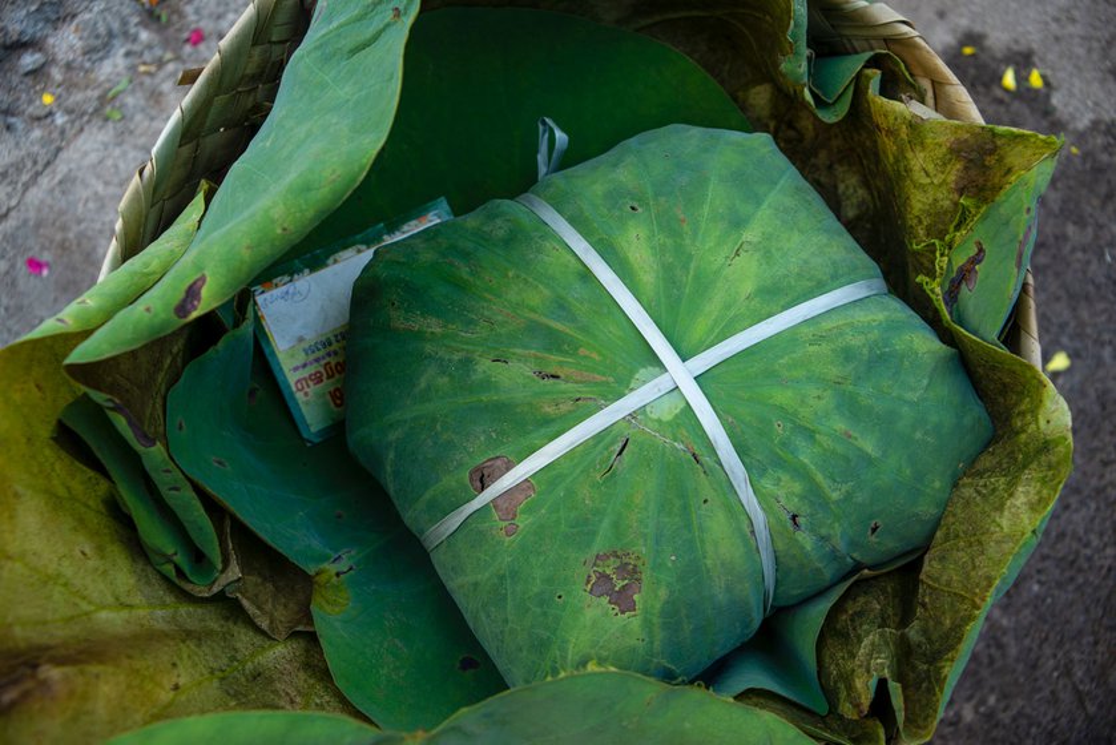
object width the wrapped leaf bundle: 20.1 centimeters
